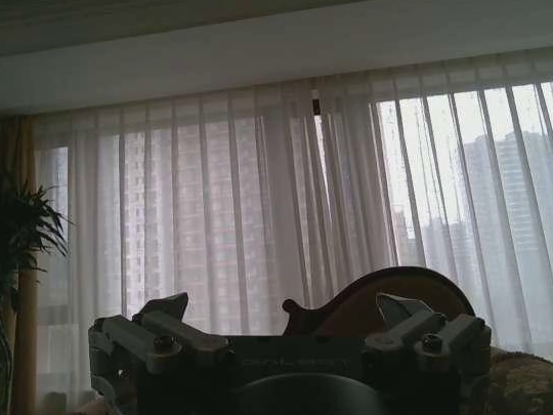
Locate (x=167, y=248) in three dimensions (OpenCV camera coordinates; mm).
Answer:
(-697, 262, 2544)

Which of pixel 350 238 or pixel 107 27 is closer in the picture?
pixel 107 27

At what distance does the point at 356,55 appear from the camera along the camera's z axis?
2.288 metres

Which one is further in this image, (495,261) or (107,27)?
(495,261)

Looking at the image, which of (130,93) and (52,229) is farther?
(130,93)

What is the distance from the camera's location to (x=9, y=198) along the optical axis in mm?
1921

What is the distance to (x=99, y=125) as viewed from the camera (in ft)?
9.050

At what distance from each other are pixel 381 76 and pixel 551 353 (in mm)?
1916

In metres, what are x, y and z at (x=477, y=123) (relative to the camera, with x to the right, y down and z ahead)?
(1.262, -0.528, 2.544)

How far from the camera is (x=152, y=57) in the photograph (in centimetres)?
207.4

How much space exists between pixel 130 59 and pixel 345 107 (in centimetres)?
135.3

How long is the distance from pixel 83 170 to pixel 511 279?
2793 millimetres

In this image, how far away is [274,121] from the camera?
265.0cm

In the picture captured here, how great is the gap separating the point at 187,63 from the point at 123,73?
1.232 feet

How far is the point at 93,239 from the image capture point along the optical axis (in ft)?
8.572

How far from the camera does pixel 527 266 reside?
235.1 cm

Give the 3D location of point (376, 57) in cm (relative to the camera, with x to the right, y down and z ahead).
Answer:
(57.9, -86.9, 234.1)

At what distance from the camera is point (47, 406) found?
2.452 m

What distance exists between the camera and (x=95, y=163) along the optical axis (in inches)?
106.69

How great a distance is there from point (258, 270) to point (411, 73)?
1619mm

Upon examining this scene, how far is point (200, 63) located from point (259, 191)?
0.846 meters
